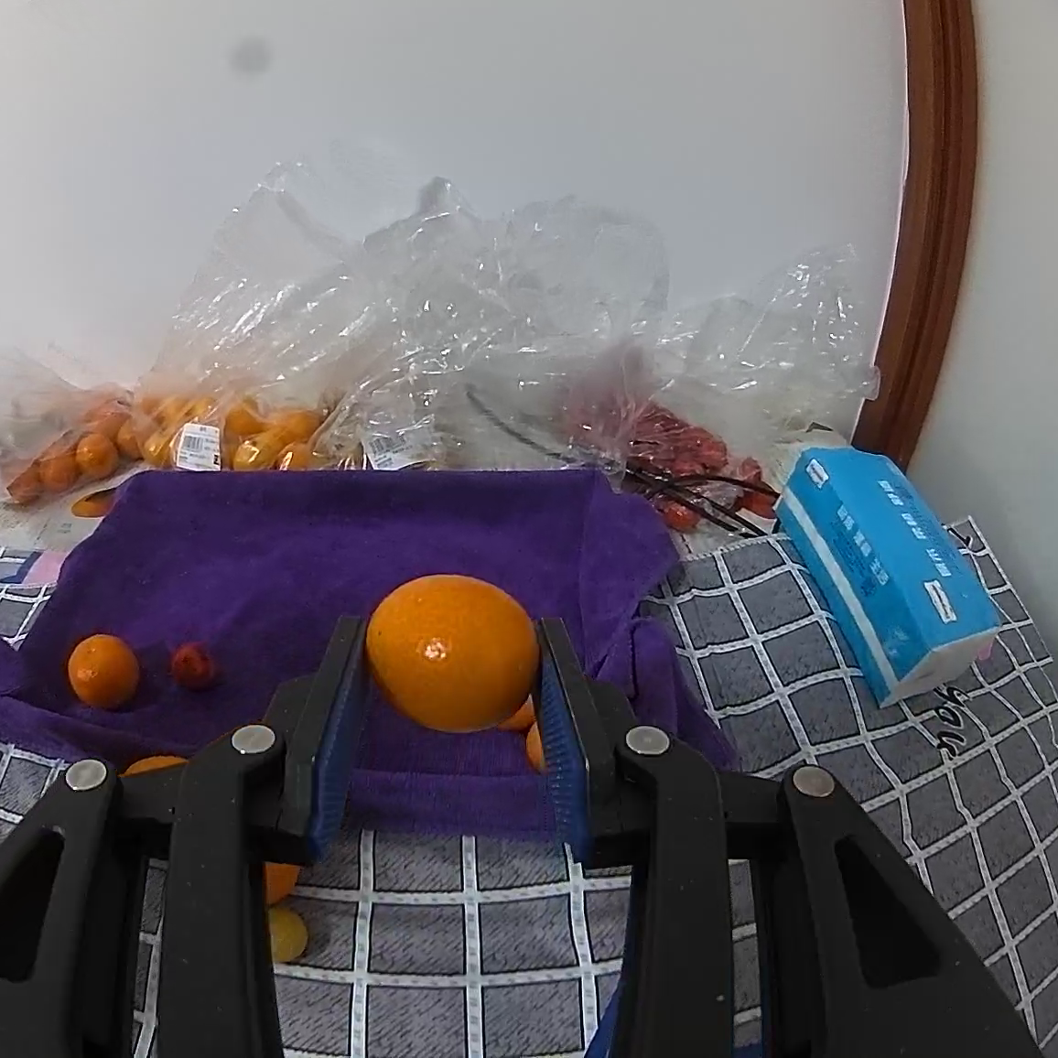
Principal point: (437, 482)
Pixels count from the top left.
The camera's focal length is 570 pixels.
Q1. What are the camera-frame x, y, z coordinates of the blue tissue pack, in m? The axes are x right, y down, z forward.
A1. (0.228, 0.060, 0.204)

